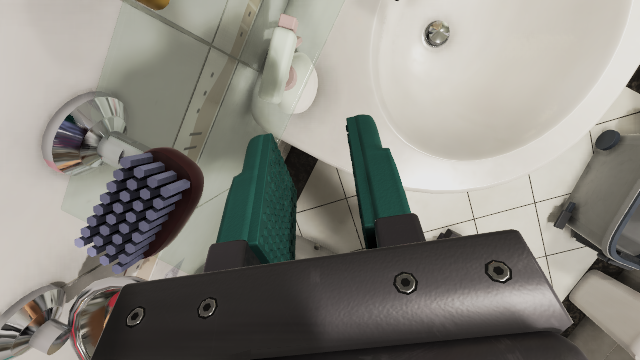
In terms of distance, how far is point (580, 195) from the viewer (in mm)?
1162

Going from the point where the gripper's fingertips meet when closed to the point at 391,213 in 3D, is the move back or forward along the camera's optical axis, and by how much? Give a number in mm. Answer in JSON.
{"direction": "back", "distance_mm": 51}

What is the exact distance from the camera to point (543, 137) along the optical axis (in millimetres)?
450

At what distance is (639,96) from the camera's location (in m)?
1.12

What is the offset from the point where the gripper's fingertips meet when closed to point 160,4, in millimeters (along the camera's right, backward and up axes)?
(-90, -38, 91)

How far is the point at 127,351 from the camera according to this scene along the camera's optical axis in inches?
2.48

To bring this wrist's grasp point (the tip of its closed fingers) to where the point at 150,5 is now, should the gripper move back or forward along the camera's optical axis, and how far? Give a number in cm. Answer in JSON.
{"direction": "forward", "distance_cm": 3.6}

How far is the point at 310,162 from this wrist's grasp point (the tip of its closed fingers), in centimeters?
116.2

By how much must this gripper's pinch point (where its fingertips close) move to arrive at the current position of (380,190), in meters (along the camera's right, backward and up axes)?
(0.018, 0.045, -0.012)

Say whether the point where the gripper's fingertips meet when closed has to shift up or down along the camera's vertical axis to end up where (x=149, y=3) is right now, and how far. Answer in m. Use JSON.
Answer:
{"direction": "up", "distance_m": 0.088}

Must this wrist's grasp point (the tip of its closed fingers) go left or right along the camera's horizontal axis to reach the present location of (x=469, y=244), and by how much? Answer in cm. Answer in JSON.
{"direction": "right", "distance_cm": 3.2}

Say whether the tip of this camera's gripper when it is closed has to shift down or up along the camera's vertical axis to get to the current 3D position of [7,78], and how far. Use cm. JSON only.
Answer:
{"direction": "up", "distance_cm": 4.1}

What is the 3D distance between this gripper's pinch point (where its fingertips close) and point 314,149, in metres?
0.36

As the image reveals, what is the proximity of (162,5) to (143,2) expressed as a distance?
0.43 inches

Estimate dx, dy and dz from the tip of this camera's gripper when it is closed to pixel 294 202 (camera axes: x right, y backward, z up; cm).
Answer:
(-1.1, -0.5, -2.0)

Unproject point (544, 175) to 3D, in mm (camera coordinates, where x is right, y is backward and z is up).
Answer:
(918, -1214, 18)

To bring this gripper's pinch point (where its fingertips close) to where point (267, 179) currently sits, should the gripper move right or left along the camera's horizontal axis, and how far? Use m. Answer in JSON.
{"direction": "left", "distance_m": 0.018}

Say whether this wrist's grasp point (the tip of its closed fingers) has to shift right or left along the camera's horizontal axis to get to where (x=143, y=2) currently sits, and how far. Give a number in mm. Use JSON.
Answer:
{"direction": "left", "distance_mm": 96}
